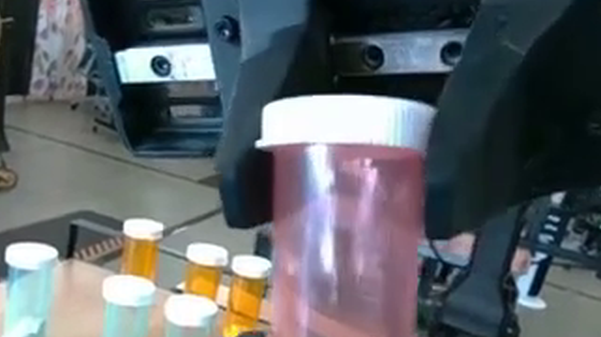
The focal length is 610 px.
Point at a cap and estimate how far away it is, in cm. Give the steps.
Pixel: (347, 122)
Edge pixels: (263, 120), (431, 124)
Apparent size = √((431 - 263)² + (124 - 120)²) = 168 px
Real size ≈ 2.8 cm
Depth = focal length · real size / apparent size = 610 · 2.8 / 168 = 10.2 cm
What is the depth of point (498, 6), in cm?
11.6
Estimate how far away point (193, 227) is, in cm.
387.4
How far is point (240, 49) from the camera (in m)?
0.144
